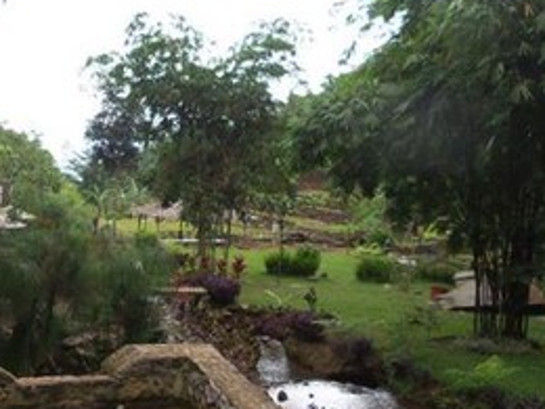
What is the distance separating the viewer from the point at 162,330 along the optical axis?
12.4m

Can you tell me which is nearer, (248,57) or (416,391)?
(416,391)

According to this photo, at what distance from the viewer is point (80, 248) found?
11.2m

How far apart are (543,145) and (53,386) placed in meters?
7.64

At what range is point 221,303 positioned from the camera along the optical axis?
16.2 metres

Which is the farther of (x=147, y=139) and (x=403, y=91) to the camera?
(x=147, y=139)

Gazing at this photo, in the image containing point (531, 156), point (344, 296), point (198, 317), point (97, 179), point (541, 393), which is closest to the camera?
point (541, 393)

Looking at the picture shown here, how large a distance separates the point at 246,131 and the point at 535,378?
11.4m

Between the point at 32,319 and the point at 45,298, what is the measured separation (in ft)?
1.17

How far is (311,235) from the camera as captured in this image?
106 ft

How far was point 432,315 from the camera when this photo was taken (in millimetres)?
14288

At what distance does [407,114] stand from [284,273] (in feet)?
34.0

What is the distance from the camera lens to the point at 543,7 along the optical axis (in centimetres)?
1073

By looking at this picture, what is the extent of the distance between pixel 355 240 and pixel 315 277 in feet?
34.2

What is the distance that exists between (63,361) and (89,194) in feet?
83.2

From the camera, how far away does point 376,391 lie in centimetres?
1147

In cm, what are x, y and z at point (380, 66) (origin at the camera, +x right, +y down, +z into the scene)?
(179, -236, 1359)

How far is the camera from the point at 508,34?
35.8 ft

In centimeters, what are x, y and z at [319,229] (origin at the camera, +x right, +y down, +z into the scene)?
(197, 109, 3457)

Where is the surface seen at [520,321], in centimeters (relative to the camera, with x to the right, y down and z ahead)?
(387, 185, 1309)

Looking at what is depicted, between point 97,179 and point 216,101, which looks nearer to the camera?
point 216,101

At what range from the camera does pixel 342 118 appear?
12604 mm

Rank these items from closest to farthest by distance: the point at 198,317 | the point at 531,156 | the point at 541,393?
1. the point at 541,393
2. the point at 531,156
3. the point at 198,317
